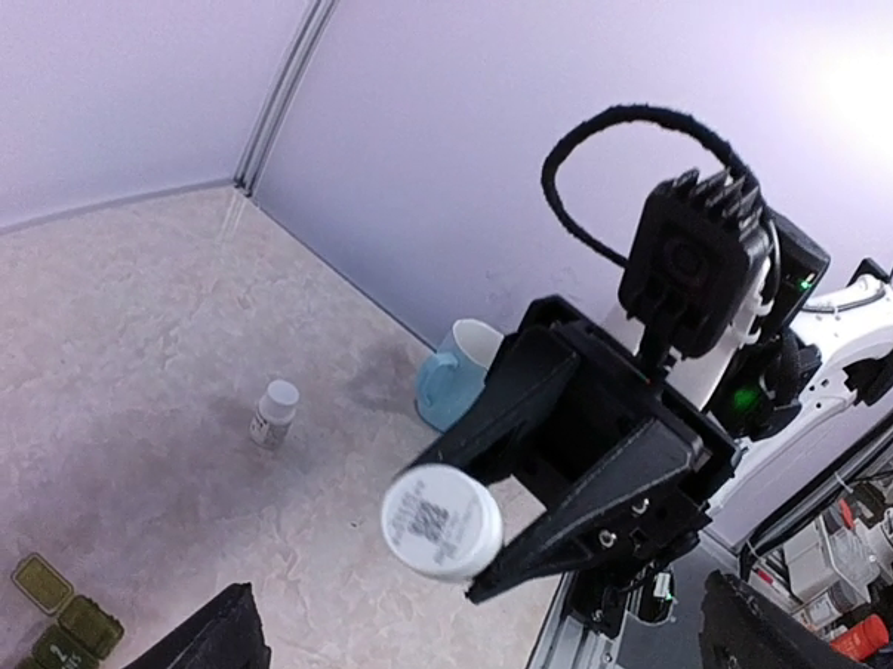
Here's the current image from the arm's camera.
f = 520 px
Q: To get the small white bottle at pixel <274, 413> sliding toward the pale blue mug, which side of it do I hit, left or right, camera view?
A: Left
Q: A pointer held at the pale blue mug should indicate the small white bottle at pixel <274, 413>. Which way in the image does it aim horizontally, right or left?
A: Left
